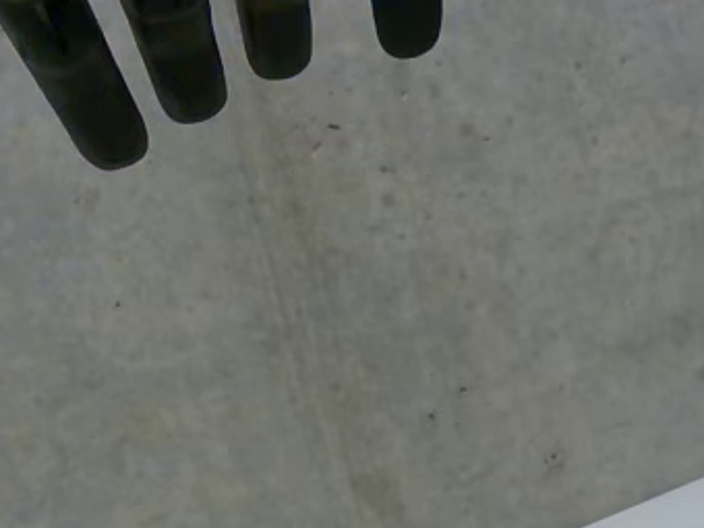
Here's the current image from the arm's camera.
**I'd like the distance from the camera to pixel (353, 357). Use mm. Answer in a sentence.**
Its depth is about 720 mm.

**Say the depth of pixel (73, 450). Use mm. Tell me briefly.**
Somewhere near 647 mm.

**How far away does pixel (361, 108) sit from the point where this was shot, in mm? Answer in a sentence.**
I'd say 745 mm.

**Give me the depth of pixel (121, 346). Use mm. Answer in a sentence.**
That's 666 mm.

